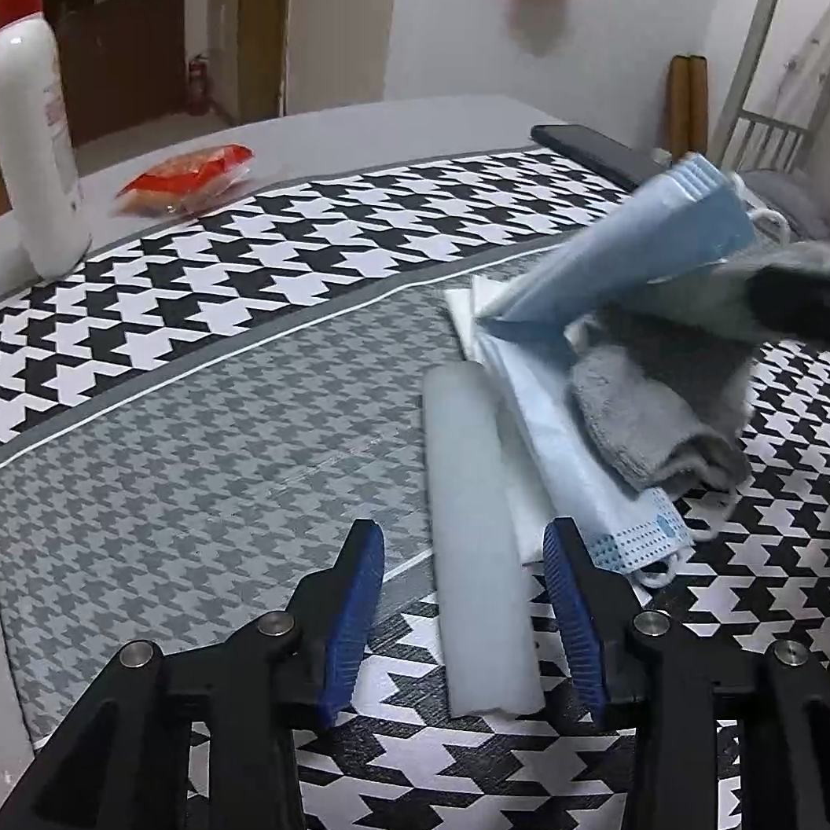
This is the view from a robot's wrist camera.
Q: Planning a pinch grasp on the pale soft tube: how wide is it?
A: about 2.3 cm
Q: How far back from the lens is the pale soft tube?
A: about 12.3 cm
